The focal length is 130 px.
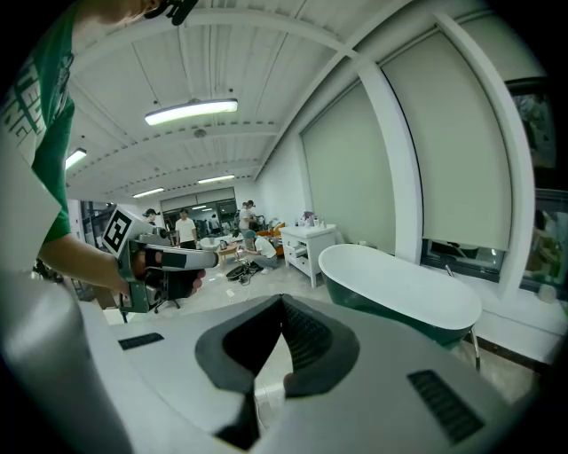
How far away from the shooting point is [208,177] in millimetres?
3728

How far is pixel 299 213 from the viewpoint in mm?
2622

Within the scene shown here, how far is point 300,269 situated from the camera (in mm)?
2008

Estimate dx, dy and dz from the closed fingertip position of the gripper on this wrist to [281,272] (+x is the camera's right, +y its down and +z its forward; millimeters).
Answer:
(-34, 705, 2271)

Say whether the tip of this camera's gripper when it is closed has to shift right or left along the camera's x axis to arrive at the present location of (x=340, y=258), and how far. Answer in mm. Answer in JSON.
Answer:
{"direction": "right", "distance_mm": 559}

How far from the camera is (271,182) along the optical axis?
3800 millimetres

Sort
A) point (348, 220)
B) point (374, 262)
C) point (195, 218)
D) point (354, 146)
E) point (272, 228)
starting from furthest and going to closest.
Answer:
point (195, 218) > point (272, 228) > point (348, 220) > point (354, 146) > point (374, 262)

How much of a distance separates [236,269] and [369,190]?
253.9 cm

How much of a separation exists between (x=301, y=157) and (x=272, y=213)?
2.206m

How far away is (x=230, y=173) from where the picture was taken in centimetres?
414.3

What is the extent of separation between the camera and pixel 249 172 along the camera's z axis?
15.012 ft

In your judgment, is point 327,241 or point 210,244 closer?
point 327,241

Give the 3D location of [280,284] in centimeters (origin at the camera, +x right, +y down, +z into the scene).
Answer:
(-4.9, 82.3, 199.6)

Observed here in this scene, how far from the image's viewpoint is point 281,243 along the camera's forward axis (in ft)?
9.323

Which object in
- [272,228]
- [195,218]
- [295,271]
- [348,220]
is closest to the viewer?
[348,220]

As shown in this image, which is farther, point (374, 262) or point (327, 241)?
point (327, 241)

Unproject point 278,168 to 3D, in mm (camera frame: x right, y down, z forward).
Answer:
(-143, -1531, 3129)

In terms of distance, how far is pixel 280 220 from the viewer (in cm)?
377.6

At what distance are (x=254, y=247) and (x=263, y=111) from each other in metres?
2.418

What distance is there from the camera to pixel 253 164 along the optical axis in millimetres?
3973

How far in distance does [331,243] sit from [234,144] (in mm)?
3021

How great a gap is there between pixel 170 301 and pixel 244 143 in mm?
3556

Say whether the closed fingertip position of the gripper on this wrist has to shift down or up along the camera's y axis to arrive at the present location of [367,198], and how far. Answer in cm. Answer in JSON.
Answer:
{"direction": "up", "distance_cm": 43.3}

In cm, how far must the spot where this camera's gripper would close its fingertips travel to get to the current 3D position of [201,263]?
12.6

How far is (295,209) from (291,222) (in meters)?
0.377

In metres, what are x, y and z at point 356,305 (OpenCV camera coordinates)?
(0.464, 0.479, 0.739)

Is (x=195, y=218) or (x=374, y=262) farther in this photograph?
(x=195, y=218)
